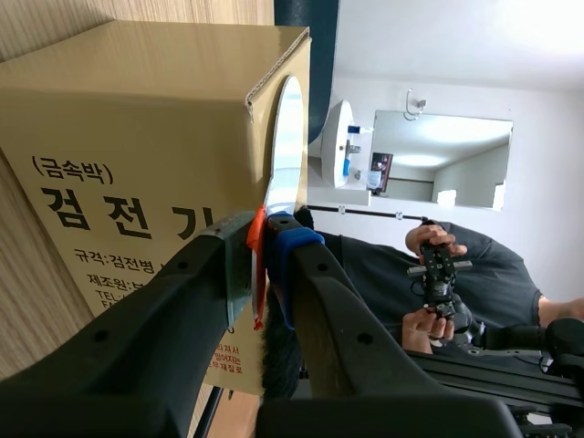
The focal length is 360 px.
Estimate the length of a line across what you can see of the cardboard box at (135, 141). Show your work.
True size ≈ 13.7 cm
Edges: (30, 200), (310, 43)
Apparent size = √((310 - 30)² + (200 - 43)²) = 321 px
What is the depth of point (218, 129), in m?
0.106
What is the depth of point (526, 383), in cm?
72.8
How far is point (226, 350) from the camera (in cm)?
18.0
